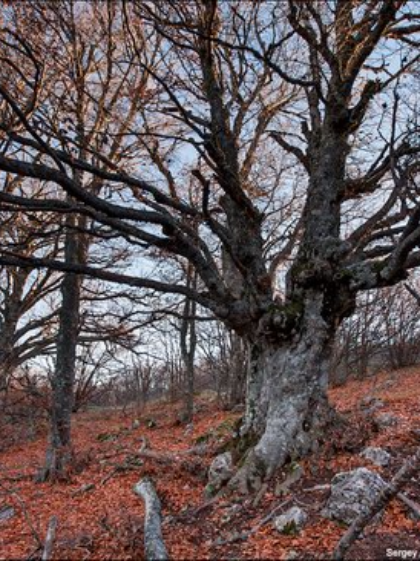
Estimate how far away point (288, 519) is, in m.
3.621
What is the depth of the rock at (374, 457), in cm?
464.8
